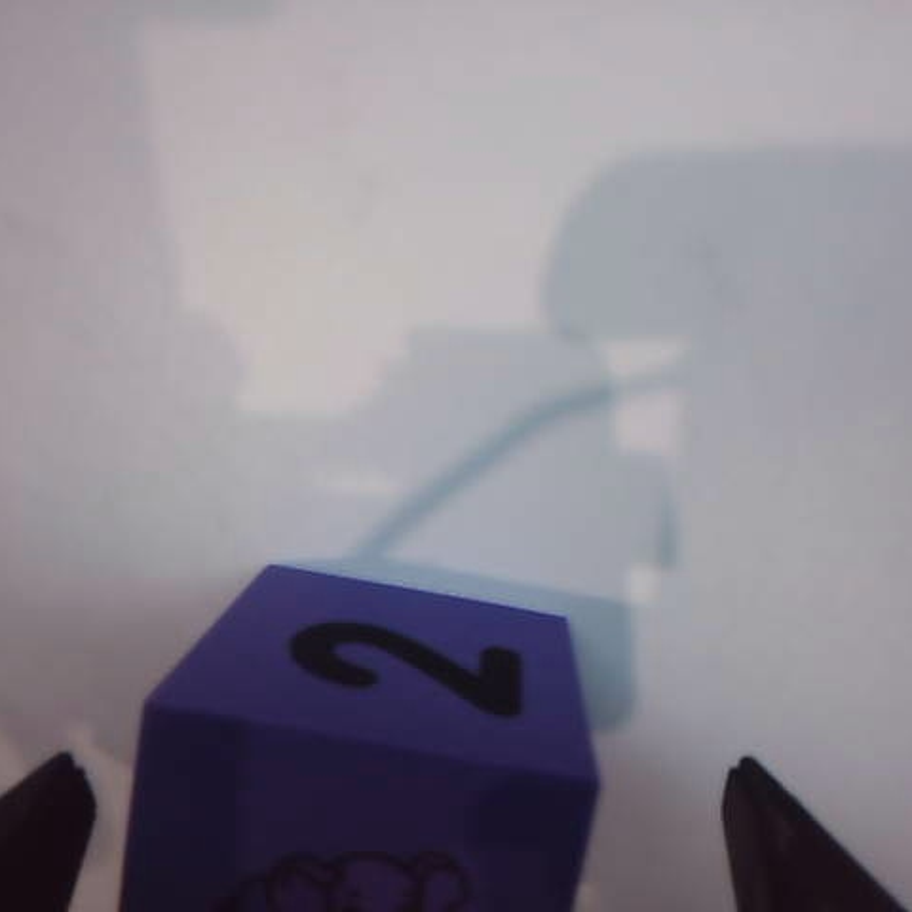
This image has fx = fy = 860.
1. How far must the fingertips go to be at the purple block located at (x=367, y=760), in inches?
0.2 in.
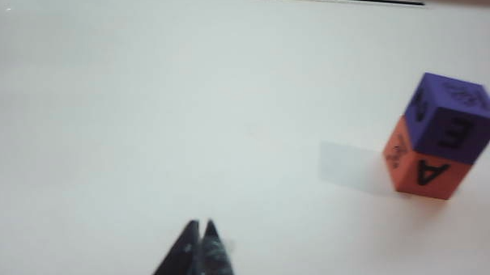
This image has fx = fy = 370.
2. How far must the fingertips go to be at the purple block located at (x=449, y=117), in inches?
10.3 in.
